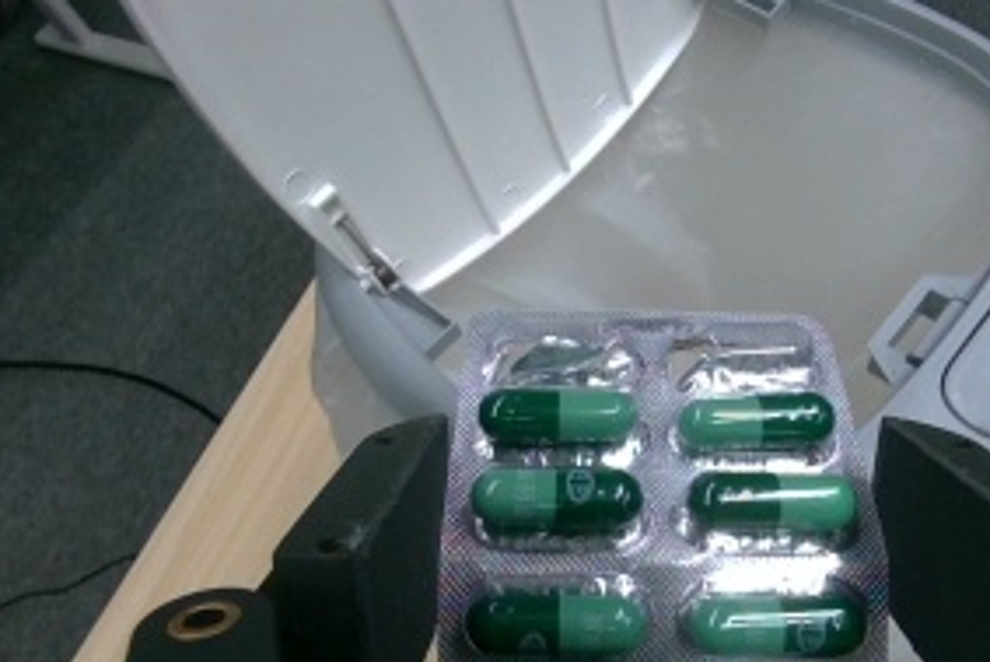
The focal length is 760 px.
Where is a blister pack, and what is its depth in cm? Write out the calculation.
Pixel: (662, 569)
Endpoints: (442, 576), (886, 576)
Size in the image = 886 − 442 = 444 px
Physical size ≈ 4.9 cm
Depth = focal length × physical size ÷ size in the image = 760 × 4.9 ÷ 444 = 8.4 cm
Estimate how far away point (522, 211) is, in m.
0.239
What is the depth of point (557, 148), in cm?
23.9
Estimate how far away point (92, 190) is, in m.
1.604
